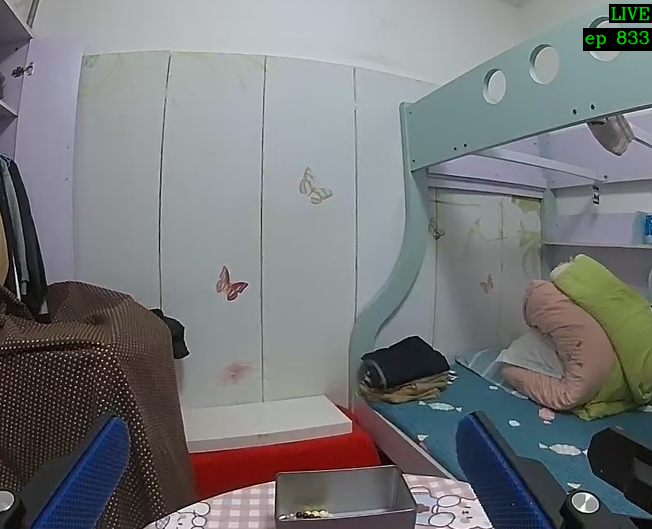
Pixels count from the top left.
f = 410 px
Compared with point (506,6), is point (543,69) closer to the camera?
Yes
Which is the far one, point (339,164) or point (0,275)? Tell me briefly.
Looks like point (339,164).
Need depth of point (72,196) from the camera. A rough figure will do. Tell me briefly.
Depth: 1.3 m.
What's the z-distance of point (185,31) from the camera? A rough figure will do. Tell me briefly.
The camera is 1.5 m from point (185,31).
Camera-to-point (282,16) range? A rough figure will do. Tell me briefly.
1.6 m from the camera.
